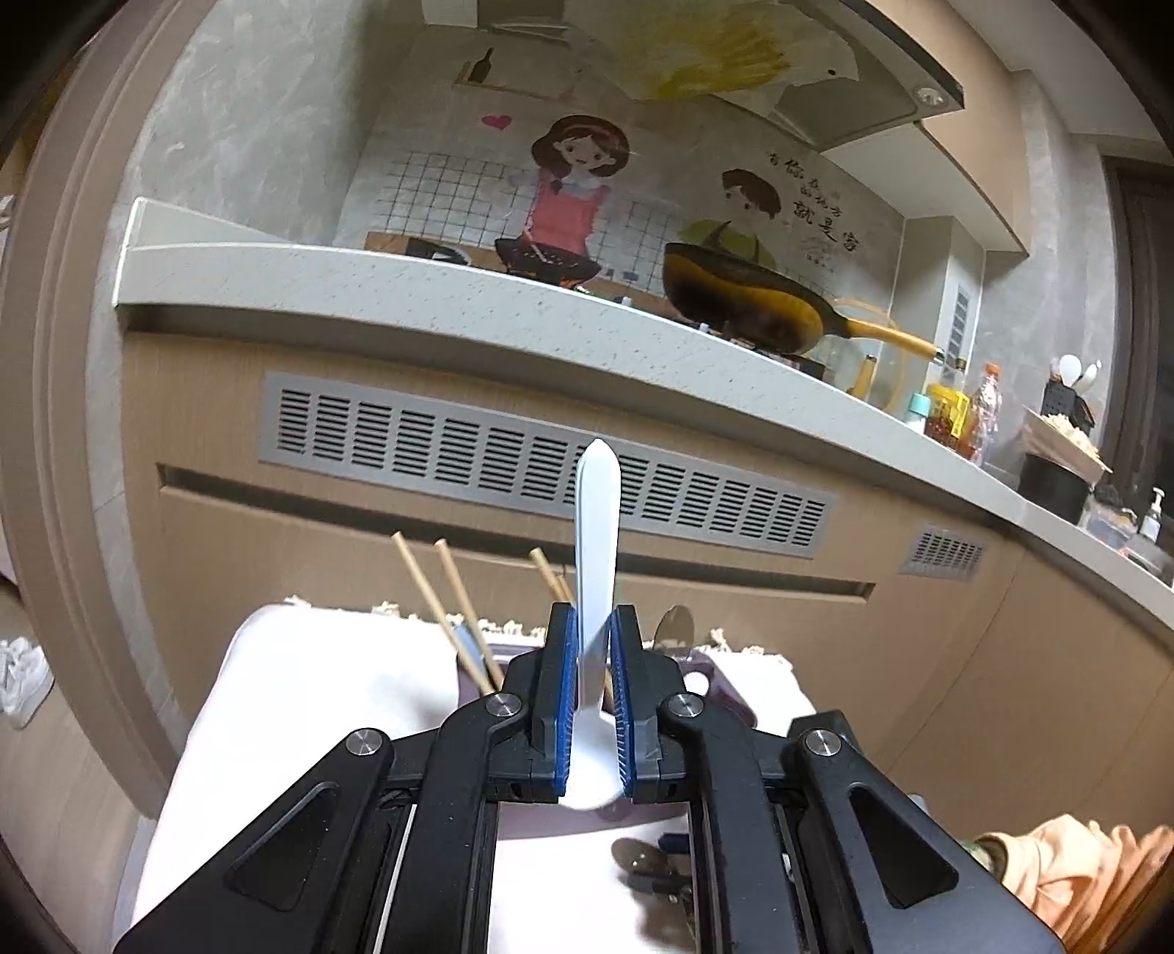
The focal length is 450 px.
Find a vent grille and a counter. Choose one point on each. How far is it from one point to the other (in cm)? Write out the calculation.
Vent grille: at (544, 463), depth ≈ 38.0 cm
Counter: at (441, 287), depth ≈ 29.0 cm
Difference across the image ≈ 14.2 cm
Depth difference = 38.0 - 29.0 = 9.0 cm
Straight-line distance = √(difference across the image² + depth difference²) = √(14.2² + 9.0²) = 16.8 cm
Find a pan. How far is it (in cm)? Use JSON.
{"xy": [742, 301], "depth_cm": 56.8}
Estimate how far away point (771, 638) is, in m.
0.518
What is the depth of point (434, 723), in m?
0.309
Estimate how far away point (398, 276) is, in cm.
28.0
